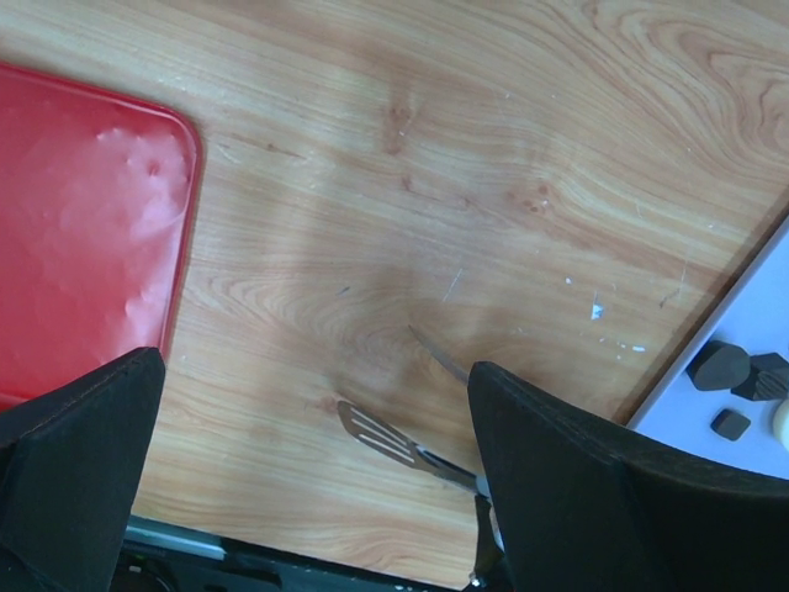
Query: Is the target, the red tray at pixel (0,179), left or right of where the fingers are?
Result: left
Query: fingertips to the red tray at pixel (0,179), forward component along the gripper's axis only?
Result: ~143 millimetres
